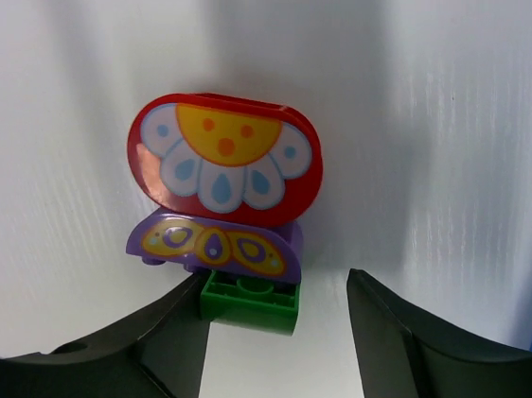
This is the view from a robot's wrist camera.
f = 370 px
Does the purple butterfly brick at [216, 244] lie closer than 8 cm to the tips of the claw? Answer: Yes
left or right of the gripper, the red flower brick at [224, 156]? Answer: Left
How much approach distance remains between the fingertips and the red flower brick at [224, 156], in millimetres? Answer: 11 mm
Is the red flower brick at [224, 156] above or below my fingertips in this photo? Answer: Above
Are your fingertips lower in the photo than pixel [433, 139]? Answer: Yes
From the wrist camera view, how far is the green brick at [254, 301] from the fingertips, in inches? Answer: 1.0 in
